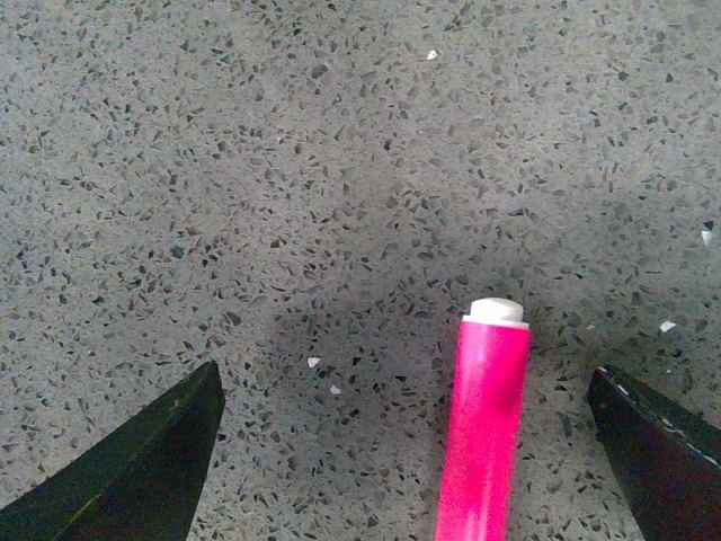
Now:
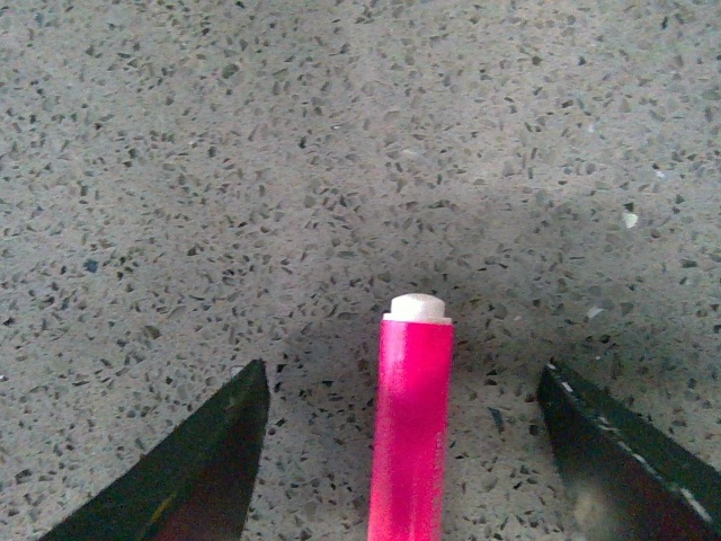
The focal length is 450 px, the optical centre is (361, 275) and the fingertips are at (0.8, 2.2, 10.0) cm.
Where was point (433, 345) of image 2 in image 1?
[511, 349]
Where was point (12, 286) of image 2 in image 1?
[102, 267]
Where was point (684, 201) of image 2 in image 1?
out of view
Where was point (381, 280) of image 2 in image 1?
[458, 282]
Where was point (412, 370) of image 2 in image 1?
[490, 371]
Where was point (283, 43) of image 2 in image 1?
[372, 46]
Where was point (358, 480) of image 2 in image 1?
[426, 473]
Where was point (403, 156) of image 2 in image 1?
[486, 163]
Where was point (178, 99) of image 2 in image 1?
[267, 96]
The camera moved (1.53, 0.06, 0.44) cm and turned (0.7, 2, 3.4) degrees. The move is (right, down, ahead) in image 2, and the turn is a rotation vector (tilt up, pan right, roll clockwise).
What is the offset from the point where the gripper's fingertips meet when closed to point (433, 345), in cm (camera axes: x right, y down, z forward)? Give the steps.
Same point in image 1: (511, 349)
Lens distortion: small
Without the rotation = (511, 349) rotated by (-0.7, -2, -3.4) degrees = (498, 345)
Disparity in x = 498 − 433 = 65 px
Pixels from centre = 498 − 361 = 137 px
Depth = (focal length × move right − pixels from centre × move ahead) / disparity = (450 × 1.53 − 137 × 0.44) / 65 = (688.5 − 60.28) / 65 = 628.22 / 65 = 9.7 cm
Right of the camera = (x − centre x) × depth / focal length = (433 − 361) × 9.7 / 450 = 1.6 cm
Down from the camera = (y − centre y) × depth / focal length = (345 − 275) × 9.7 / 450 = 1.5 cm
From the fingertips = (right, down, depth) − fingertips = (1.6, 1.5, 9.7) − (0.8, 2.2, 10.0) = (0.8, -0.7, -0.3) cm
Between the fingers? yes
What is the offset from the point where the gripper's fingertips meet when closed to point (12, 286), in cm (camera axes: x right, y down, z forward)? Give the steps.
Same point in image 1: (102, 267)
Lens distortion: small
Without the rotation = (102, 267) rotated by (-0.7, -2, -3.4) degrees = (81, 289)
Disparity in x = 81 − 12 = 69 px
Pixels from centre = 81 − 361 = -280 px
Depth = (focal length × move right − pixels from centre × move ahead) / disparity = (450 × 1.53 − (-280) × 0.44) / 69 = (688.5 − (-123.2)) / 69 = 811.7 / 69 = 11.8 cm
Right of the camera = (x − centre x) × depth / focal length = (12 − 361) × 11.8 / 450 = -9.2 cm
Down from the camera = (y − centre y) × depth / focal length = (286 − 275) × 11.8 / 450 = 0.3 cm
From the fingertips = (right, down, depth) − fingertips = (-9.2, 0.3, 11.8) − (0.8, 2.2, 10.0) = (-10.0, -1.9, 1.8) cm
Between the fingers? no
